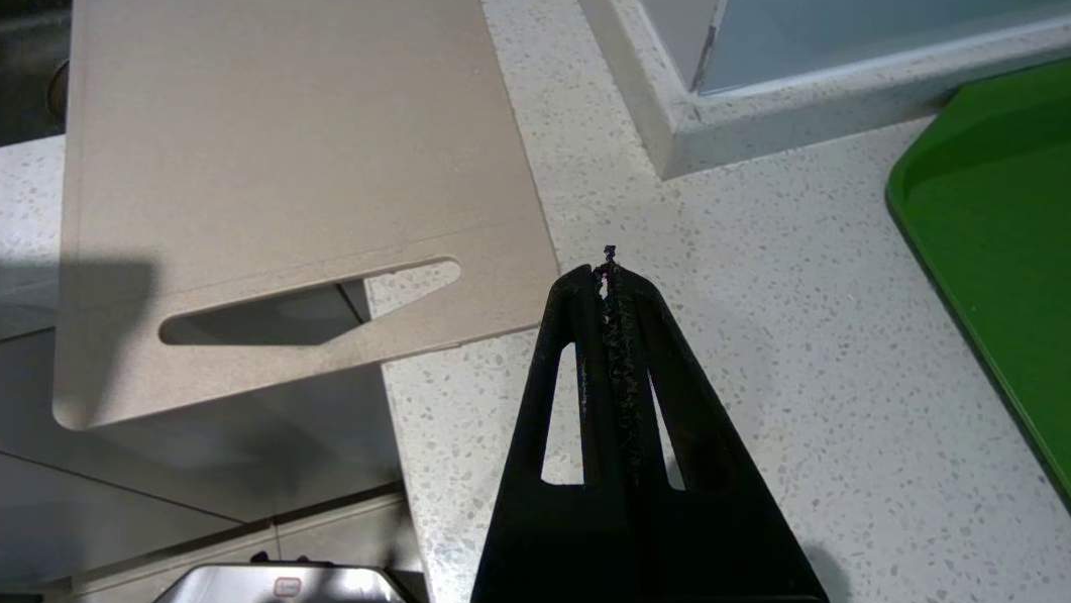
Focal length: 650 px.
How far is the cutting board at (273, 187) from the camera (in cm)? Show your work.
True size ≈ 24.2 cm
Endpoints: (63, 187), (536, 187)
Apparent size = 536 − 63 = 473 px
Depth = focal length × true size ÷ apparent size = 650 × 24.2 ÷ 473 = 33.3 cm
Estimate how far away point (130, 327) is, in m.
0.307
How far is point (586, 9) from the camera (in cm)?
39.0
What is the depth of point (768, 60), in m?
0.316
